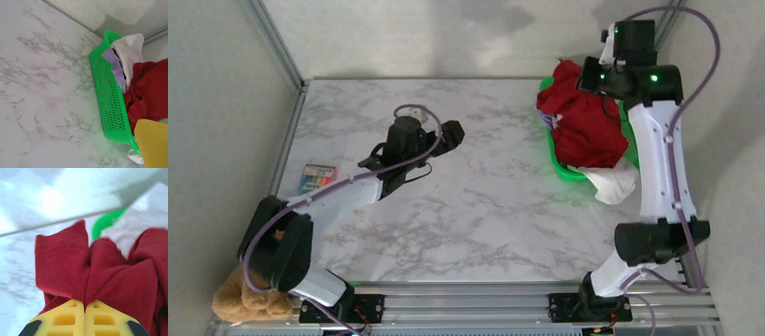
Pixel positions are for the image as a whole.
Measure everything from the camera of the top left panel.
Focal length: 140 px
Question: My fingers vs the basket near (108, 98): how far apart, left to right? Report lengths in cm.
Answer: Should be 12.2 cm to the right.

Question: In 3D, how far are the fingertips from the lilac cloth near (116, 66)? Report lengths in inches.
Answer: It measures 12.4 in.

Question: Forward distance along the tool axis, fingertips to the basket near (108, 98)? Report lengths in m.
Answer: The basket near (108, 98): 0.255 m.

